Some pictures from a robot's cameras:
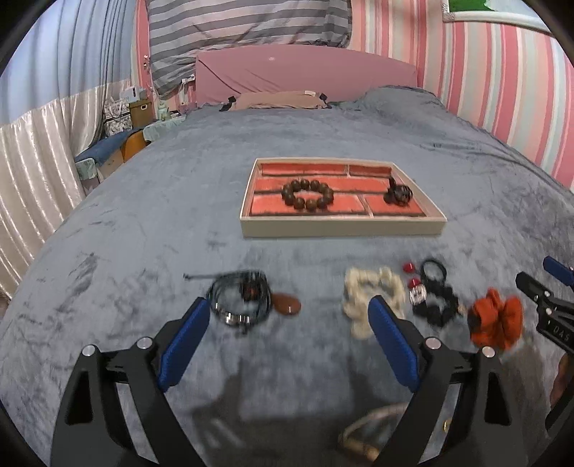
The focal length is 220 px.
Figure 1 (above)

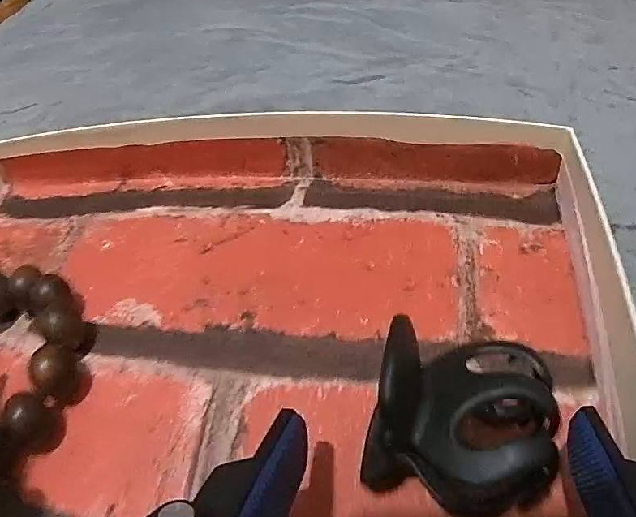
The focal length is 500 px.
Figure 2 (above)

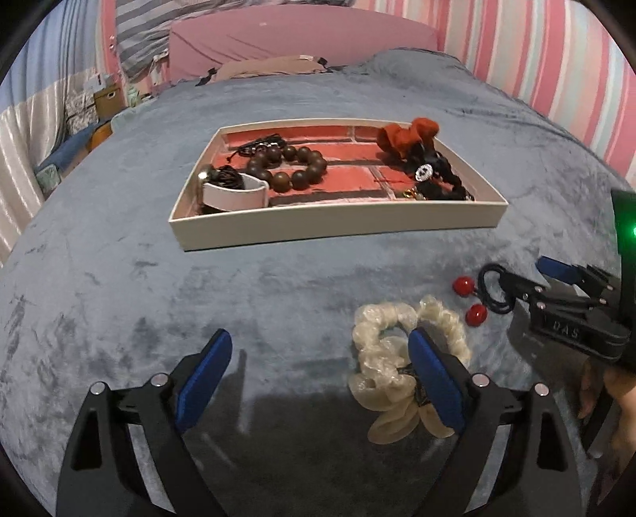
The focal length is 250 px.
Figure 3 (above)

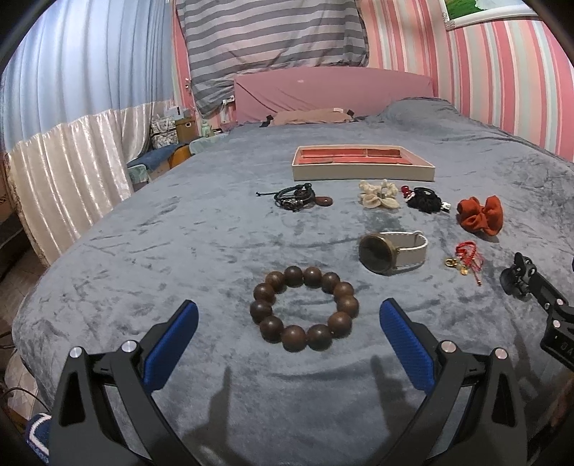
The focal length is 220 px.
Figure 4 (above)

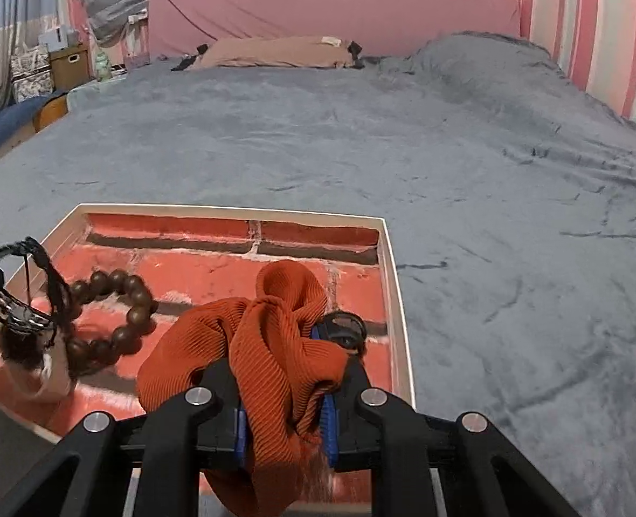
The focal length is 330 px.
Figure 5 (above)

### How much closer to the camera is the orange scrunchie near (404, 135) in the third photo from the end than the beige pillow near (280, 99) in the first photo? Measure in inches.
46.5 in.

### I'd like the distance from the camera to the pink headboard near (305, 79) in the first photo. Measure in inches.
Approx. 58.1 in.

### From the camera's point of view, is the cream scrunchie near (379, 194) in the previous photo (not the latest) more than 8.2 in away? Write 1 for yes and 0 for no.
1

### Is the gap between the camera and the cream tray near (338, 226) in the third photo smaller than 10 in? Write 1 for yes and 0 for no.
1

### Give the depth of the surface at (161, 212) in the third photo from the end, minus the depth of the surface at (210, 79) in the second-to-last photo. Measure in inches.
-58.2 in.

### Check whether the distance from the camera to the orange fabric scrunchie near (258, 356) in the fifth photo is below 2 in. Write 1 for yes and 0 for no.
0

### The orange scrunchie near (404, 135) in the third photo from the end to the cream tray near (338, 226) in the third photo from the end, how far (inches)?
Approx. 6.4 in.

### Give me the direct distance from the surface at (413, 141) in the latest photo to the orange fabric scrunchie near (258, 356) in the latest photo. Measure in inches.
Approx. 22.2 in.

